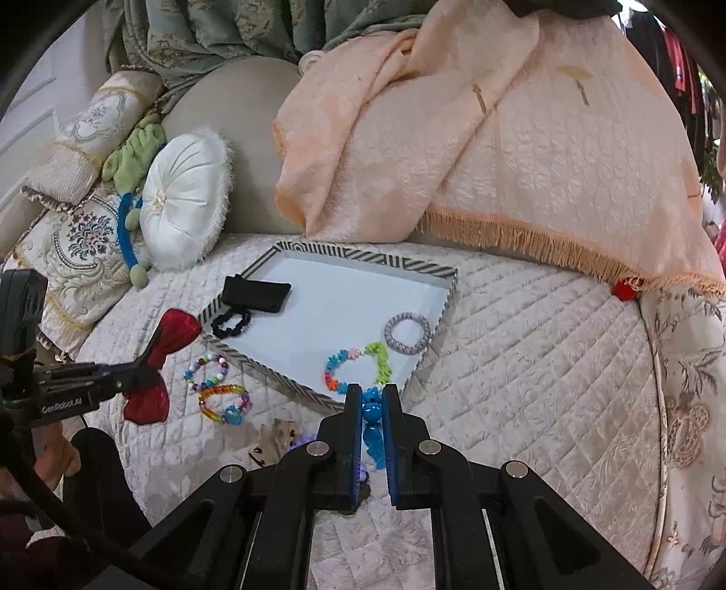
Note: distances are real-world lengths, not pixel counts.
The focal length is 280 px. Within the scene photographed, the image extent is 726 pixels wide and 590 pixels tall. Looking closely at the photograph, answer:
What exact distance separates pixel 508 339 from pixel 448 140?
0.285m

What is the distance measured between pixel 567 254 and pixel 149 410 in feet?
1.872

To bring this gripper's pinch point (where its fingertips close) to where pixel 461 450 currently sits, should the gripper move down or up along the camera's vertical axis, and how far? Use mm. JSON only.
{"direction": "down", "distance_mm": 82}

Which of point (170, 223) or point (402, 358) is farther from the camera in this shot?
point (170, 223)

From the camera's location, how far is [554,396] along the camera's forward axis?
9.56 inches

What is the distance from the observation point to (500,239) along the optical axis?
394 millimetres

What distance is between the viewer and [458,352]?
309 mm

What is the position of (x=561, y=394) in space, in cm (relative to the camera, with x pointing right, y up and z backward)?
(21.1, -7.8, -24.2)

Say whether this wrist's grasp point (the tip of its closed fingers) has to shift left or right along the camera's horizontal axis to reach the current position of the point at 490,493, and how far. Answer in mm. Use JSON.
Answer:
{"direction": "right", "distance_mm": 31}

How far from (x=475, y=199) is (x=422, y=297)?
0.561 ft

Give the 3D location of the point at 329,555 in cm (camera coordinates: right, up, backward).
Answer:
(-3.0, -19.6, -17.4)

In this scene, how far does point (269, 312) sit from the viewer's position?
0.405m

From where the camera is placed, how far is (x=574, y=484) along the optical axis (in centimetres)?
17.3

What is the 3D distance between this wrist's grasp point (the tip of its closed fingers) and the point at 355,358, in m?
0.193

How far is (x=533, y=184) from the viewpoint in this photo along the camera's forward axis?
315 millimetres

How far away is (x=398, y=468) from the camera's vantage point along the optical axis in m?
0.069

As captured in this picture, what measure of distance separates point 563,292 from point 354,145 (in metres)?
0.420

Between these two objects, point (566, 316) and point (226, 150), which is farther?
point (226, 150)

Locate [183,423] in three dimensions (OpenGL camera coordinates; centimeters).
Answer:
(-23.3, -12.9, -28.6)

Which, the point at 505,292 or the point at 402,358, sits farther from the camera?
the point at 505,292

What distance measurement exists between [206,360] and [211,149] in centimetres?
50.8

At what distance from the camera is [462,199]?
0.374 meters

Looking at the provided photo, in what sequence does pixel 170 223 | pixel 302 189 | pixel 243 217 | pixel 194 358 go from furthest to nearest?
pixel 243 217, pixel 170 223, pixel 302 189, pixel 194 358

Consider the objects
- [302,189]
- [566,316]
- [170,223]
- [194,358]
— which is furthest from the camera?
[170,223]

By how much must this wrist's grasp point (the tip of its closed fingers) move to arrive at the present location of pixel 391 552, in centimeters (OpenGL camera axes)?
(2.0, -15.2, -4.3)

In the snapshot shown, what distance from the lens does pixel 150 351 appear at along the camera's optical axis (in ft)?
0.607

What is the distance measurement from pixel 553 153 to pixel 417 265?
0.274 meters
